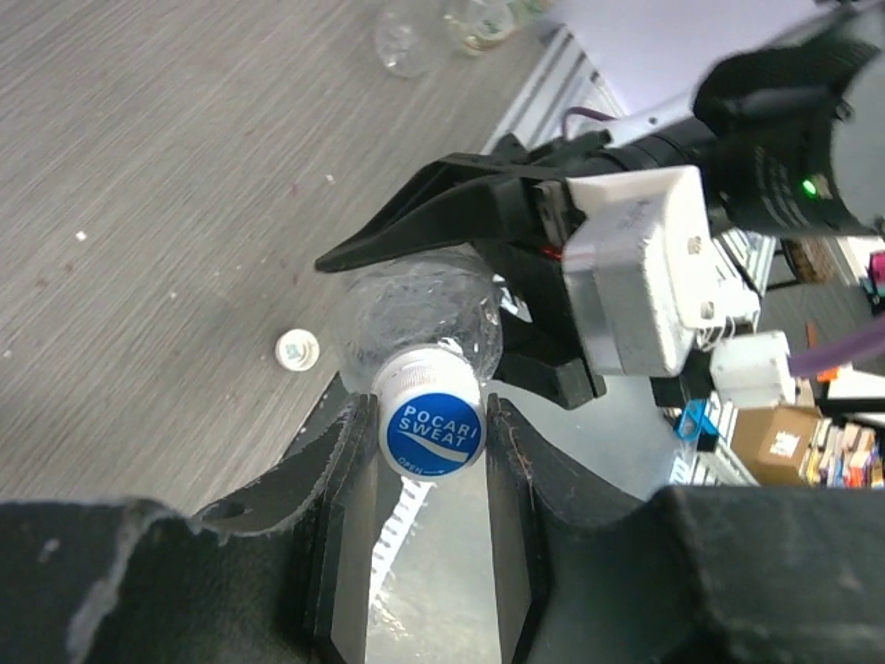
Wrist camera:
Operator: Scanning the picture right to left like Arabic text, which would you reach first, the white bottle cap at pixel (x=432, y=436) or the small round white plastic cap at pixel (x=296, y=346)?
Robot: the white bottle cap
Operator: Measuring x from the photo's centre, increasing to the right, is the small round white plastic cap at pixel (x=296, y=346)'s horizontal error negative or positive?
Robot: negative
